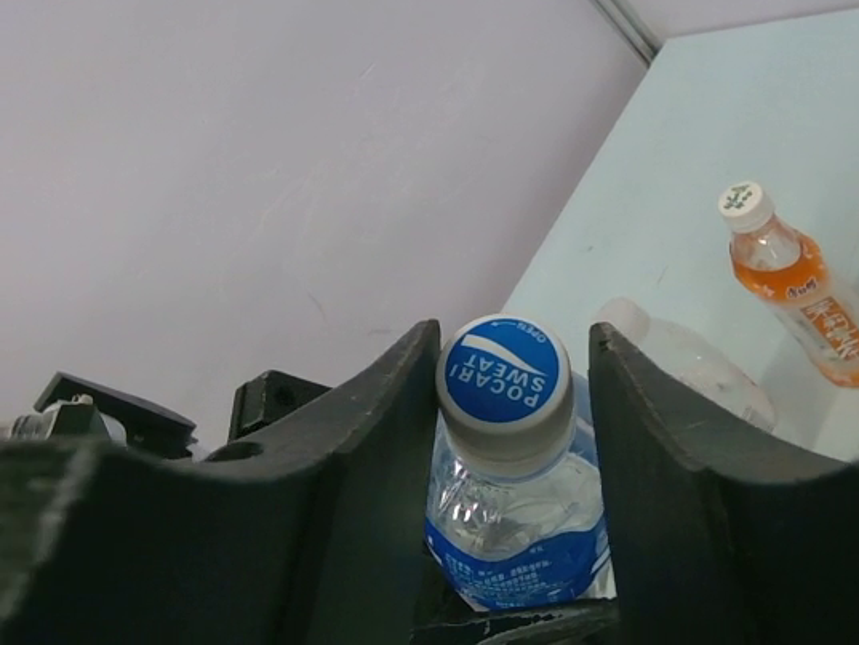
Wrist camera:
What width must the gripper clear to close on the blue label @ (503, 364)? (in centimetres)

2.4 cm

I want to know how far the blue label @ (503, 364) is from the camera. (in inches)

5.3 in

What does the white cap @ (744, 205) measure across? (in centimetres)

2.8 cm

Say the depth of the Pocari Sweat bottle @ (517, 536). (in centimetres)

16.0 cm

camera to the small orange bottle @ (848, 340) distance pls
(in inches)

17.3 in

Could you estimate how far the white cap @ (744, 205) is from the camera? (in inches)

15.0 in

